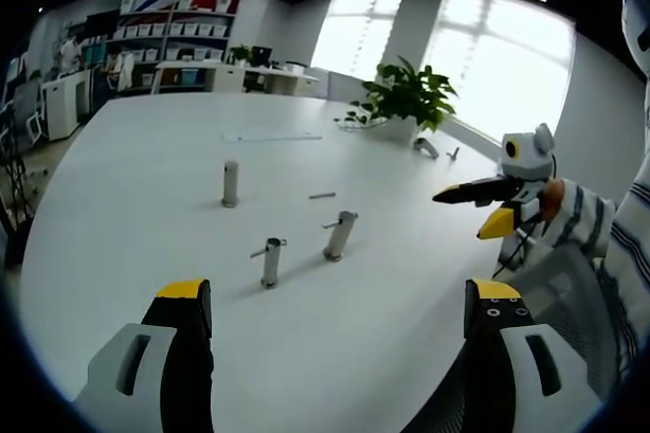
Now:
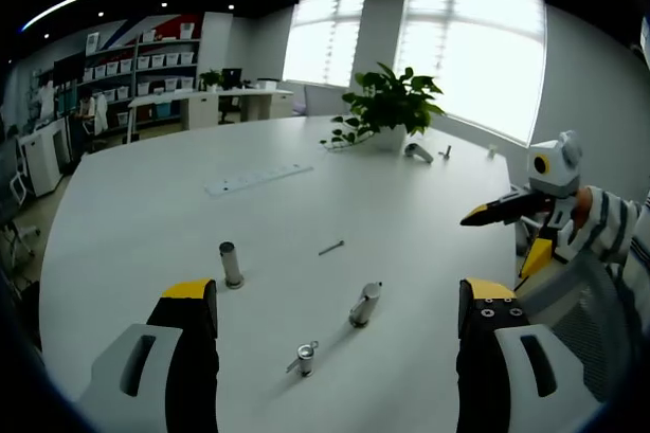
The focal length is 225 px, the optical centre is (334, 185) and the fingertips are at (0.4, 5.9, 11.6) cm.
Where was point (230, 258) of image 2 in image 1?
[231, 178]
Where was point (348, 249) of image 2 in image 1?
[338, 201]
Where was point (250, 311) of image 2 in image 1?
[236, 225]
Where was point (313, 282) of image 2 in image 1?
[299, 216]
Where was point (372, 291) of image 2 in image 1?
[347, 218]
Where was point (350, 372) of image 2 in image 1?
[312, 294]
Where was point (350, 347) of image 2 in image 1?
[319, 273]
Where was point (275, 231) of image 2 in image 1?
[276, 175]
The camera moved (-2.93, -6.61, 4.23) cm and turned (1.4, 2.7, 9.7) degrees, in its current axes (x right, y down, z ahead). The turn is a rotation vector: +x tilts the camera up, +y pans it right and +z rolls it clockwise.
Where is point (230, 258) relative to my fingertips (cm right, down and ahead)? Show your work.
In image 1: (231, 178)
Lens distortion: too large to triangulate
Estimated depth ≈ 22.6 cm
Right of the camera ≈ -11.8 cm
Down from the camera ≈ 8.4 cm
From the fingertips = (right, down, depth) - fingertips = (-11.8, 8.4, 22.6) - (0.4, 5.9, 11.6) = (-12.2, 2.5, 11.0) cm
Between the fingers? no
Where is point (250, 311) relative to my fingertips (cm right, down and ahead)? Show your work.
In image 1: (236, 225)
Lens distortion: too large to triangulate
Estimated depth ≈ 22.1 cm
Right of the camera ≈ -9.9 cm
Down from the camera ≈ 14.9 cm
From the fingertips = (right, down, depth) - fingertips = (-9.9, 14.9, 22.1) - (0.4, 5.9, 11.6) = (-10.3, 9.0, 10.5) cm
Between the fingers? no
